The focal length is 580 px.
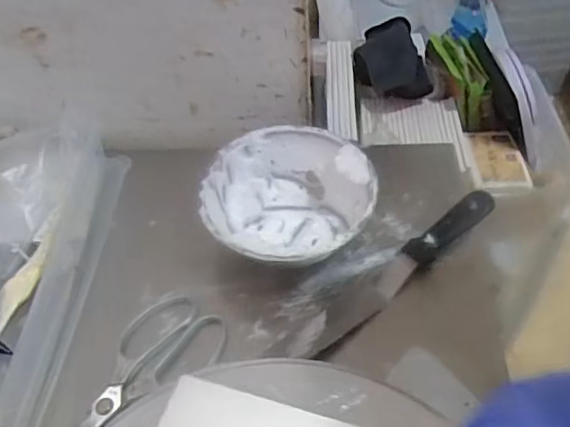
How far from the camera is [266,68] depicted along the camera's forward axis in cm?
60.8

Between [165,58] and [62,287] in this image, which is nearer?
[62,287]

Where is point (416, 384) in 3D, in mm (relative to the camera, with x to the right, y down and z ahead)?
(111, 145, 491)

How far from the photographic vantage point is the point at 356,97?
0.858 m

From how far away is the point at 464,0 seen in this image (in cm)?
110.9

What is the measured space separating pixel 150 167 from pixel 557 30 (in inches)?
54.58

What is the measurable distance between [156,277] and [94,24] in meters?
0.262

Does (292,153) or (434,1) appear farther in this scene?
(434,1)

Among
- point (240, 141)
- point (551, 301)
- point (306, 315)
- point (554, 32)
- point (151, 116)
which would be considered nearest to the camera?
point (306, 315)

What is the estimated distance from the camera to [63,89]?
2.112 ft

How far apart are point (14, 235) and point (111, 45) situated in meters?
0.219

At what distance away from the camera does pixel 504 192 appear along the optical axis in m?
0.788

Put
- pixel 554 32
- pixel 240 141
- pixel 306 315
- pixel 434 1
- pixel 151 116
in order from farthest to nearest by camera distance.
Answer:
pixel 554 32
pixel 434 1
pixel 151 116
pixel 240 141
pixel 306 315

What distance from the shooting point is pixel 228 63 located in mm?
607

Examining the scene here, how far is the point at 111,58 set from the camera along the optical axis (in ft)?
2.018

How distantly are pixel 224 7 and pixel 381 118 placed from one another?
0.333 meters

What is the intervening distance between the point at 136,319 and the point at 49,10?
31.6 centimetres

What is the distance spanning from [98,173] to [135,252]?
106 mm

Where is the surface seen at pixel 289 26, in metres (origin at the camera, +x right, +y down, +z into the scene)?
(0.005, -0.184, 0.570)

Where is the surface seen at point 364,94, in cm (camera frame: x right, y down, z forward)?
(11.8, -17.7, 86.2)

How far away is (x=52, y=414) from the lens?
0.477m

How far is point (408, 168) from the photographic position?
651mm

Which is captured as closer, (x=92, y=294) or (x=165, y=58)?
(x=92, y=294)
